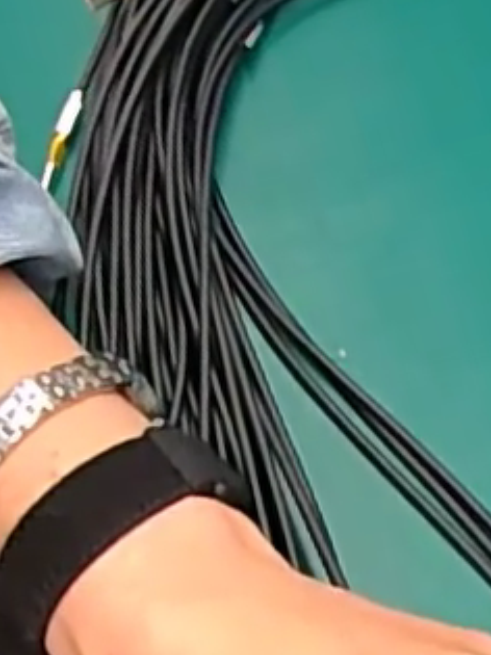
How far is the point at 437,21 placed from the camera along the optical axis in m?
0.442

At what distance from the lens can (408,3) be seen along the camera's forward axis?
449 millimetres

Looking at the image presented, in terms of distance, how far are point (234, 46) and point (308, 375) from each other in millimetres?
126

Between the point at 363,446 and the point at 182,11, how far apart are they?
0.165 metres

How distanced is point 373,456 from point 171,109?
0.438 feet

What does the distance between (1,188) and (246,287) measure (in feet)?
0.300

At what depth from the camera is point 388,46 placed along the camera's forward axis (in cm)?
43.9

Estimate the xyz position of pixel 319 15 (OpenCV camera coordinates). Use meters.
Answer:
(0.028, -0.117, 0.445)

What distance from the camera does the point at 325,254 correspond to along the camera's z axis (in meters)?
0.402

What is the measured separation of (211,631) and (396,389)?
0.423 ft

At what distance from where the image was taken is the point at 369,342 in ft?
1.267

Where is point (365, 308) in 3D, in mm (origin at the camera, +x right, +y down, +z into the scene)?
(38, -6, 392)

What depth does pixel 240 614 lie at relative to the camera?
27.4 centimetres

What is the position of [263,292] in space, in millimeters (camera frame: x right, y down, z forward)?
(6, -12, 394)

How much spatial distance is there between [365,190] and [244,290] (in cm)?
5.8

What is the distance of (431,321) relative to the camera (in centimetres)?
39.0

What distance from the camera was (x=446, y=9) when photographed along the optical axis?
445mm

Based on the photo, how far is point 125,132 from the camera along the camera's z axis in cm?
40.0
